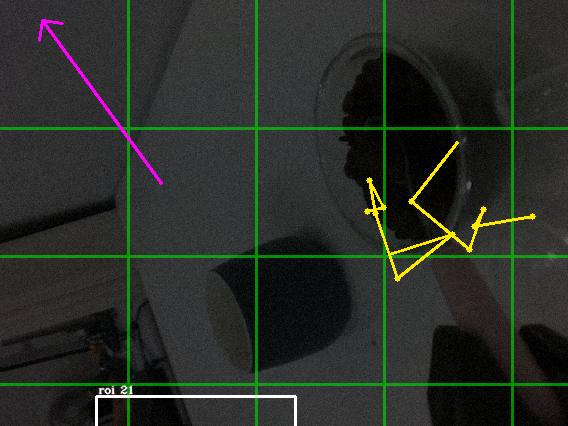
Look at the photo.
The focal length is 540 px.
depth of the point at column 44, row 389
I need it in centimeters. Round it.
Somewhere near 254 cm.
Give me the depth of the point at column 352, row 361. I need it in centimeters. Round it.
It's roughly 43 cm from the lens.
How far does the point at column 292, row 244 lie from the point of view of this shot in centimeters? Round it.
Somewhere near 40 cm.
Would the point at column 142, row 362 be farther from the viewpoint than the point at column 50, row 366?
No
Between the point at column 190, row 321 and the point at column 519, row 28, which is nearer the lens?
Pretty sure it's the point at column 519, row 28.
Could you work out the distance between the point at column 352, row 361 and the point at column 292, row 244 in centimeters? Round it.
It's about 11 cm.
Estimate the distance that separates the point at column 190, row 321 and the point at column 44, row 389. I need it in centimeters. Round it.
Estimated: 209 cm.
